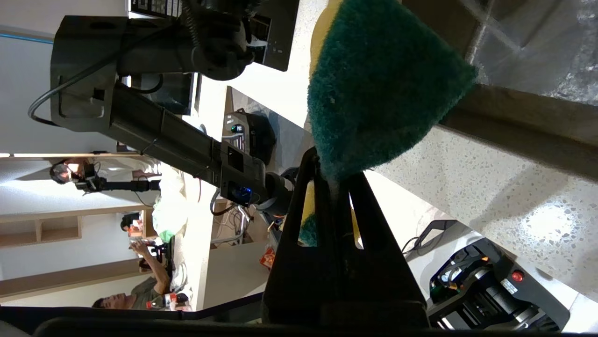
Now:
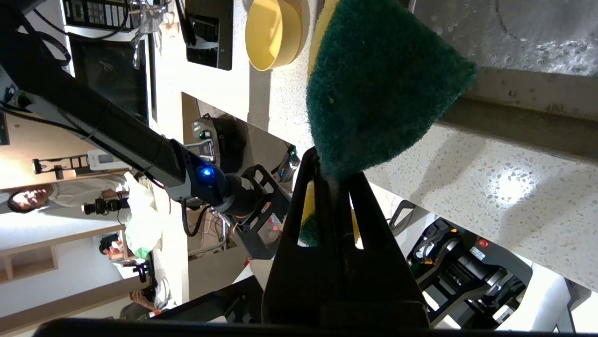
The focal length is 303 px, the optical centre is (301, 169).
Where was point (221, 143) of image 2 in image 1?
[252, 139]
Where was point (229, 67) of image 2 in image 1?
[284, 68]
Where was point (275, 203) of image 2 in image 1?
hidden
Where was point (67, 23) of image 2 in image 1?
[131, 10]
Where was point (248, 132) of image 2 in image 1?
[280, 131]
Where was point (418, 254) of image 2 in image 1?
[443, 278]
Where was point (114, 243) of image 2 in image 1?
[135, 221]
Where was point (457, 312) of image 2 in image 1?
out of view
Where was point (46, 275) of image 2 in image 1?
[69, 243]
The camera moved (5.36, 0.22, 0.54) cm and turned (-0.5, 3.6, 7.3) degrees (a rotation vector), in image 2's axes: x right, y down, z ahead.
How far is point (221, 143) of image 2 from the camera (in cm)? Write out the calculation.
Match in image 1: (252, 139)
Lens distortion: small
With the camera's turn undone = (252, 139) rotated by (0.5, -3.6, -7.3) degrees = (229, 144)
Shift in x = 229 - 221 = 8 px, too small to triangulate
Depth by eye ≈ 226.8 cm
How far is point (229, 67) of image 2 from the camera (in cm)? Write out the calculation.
Match in image 1: (284, 68)
Lens distortion: small
With the camera's turn undone = (284, 68) rotated by (0.5, -3.6, -7.3) degrees = (252, 69)
Shift in x = 252 - 229 = 23 px
Pixels from centre = 252 - 301 = -49 px
Depth = (focal length · move right - pixels from centre · move ahead) / shift = (303 · 5.36 - (-49) · 0.54) / 23 = (1624.08 - (-26.46)) / 23 = 1650.54 / 23 = 71.8 cm
